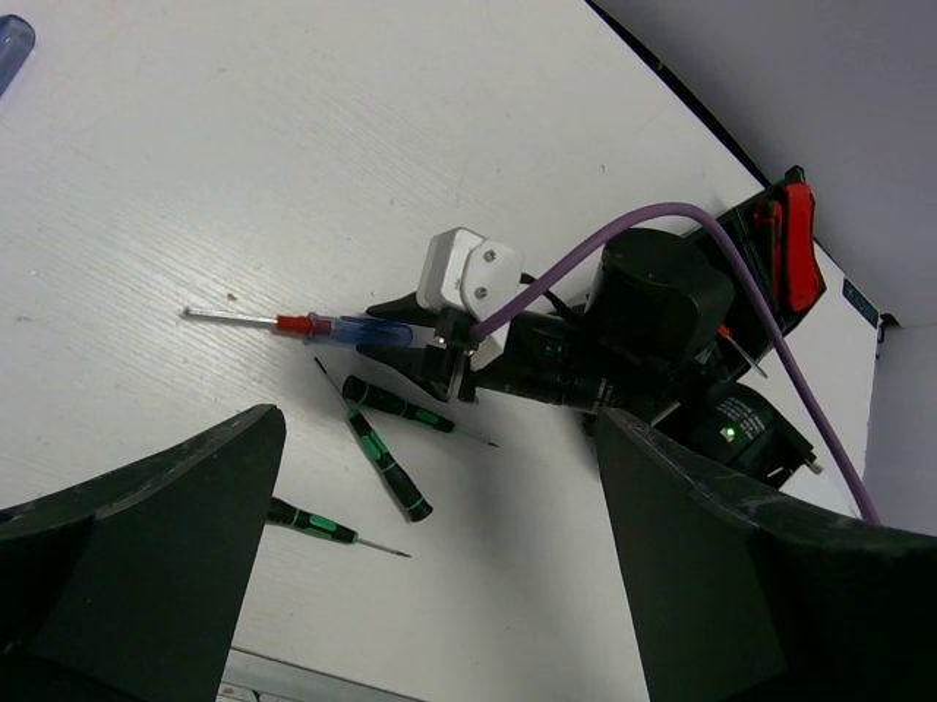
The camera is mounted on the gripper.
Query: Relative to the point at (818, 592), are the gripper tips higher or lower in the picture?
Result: In the picture, the gripper tips appear higher than the point at (818, 592).
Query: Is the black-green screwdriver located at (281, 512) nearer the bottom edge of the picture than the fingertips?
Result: Yes.
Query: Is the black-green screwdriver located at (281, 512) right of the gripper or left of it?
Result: Relative to my fingers, the black-green screwdriver located at (281, 512) is on my left.
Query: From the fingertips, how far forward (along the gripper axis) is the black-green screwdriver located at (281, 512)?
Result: The approach depth from the fingertips to the black-green screwdriver located at (281, 512) is about 81 mm.
